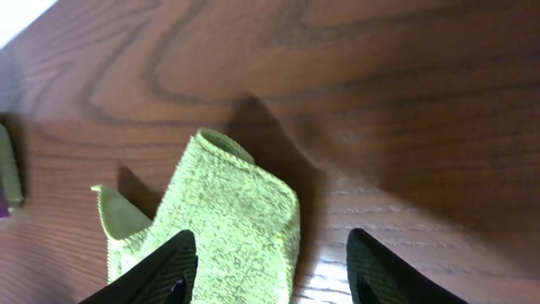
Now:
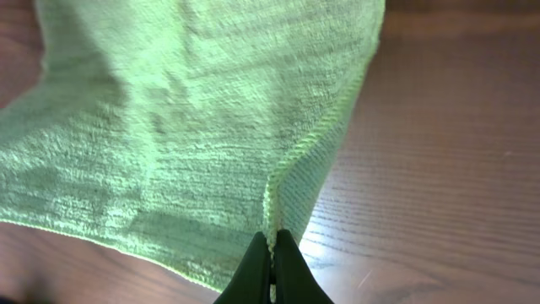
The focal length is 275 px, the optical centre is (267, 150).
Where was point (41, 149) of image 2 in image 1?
out of view
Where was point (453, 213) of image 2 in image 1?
out of view
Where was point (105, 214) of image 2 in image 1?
out of view
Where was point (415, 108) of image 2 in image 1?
out of view
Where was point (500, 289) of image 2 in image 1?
out of view
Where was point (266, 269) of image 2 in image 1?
on the gripper
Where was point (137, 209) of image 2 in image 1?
out of view
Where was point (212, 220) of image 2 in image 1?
out of view
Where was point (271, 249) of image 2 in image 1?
on the gripper
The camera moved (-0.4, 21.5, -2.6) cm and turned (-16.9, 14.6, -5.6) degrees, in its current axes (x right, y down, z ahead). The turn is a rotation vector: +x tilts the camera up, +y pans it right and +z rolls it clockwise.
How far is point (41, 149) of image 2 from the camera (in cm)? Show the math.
Same point in image 1: out of view, so can't triangulate
Estimated depth ≈ 23.8 cm
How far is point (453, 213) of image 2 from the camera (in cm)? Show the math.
Same point in image 1: out of view, so can't triangulate
Estimated depth ≈ 19.5 cm
